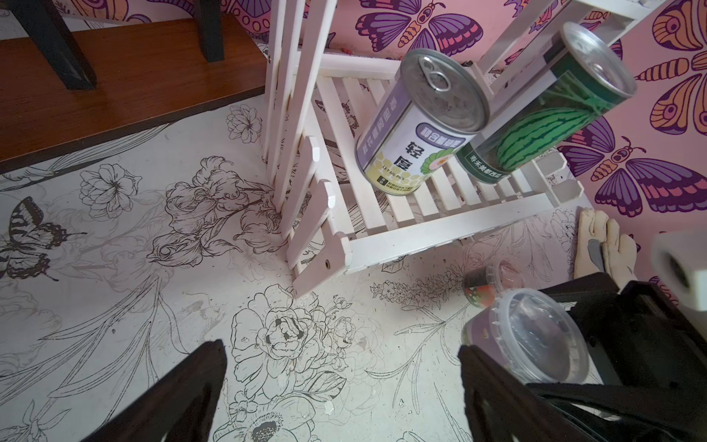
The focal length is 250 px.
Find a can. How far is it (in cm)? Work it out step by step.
Pixel: (433, 109)
Edges: (387, 92), (448, 159)
Apparent size = sqrt((448 - 387)^2 + (159 - 92)^2) = 91 px
True size: about 6.4 cm
Distance = focal length * true size / apparent size = 250 * 6.4 / 91 = 17.6 cm
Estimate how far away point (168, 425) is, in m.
0.068
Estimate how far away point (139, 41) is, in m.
0.339
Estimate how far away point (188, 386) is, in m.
0.075
